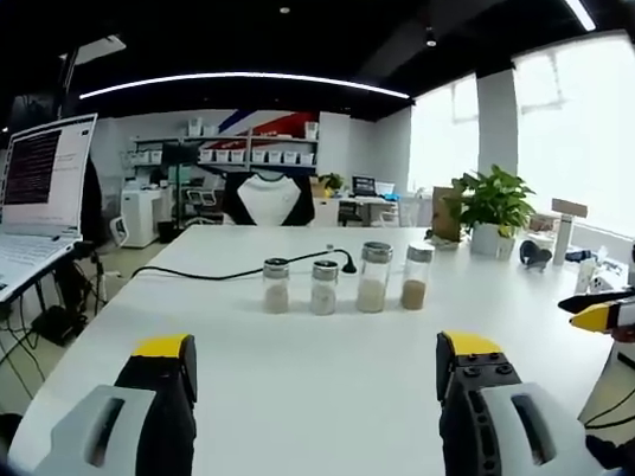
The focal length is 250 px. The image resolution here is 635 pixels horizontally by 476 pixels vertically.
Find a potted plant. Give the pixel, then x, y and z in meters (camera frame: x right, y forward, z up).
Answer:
(492, 204), at (0.671, 0.781, 0.122)

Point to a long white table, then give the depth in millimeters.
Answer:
(321,348), 331 millimeters

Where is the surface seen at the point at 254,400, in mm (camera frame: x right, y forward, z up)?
(-69, 224, -178)

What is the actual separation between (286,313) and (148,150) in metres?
5.506

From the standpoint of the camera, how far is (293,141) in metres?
4.804

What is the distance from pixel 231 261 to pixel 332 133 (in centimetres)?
489.6

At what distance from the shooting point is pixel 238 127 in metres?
4.645

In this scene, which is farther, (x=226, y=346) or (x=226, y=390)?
(x=226, y=346)

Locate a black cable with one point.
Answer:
[219,277]

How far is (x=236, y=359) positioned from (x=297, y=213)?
1007mm

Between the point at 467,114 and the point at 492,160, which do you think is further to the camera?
the point at 467,114

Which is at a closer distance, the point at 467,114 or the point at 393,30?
the point at 393,30

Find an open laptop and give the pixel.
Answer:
[33,195]

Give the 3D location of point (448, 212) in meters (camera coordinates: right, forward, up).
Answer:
(0.610, 1.045, 0.114)

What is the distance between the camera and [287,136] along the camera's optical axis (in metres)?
4.753

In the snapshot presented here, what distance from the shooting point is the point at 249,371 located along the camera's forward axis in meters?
0.269

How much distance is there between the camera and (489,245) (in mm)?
815

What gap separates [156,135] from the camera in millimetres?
4172

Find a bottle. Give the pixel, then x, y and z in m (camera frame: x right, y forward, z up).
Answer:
(412, 278), at (0.178, 0.438, -0.077)

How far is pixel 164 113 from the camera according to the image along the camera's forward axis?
4.106 meters

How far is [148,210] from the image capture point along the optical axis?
2.839 m

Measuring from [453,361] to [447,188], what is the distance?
1159 mm
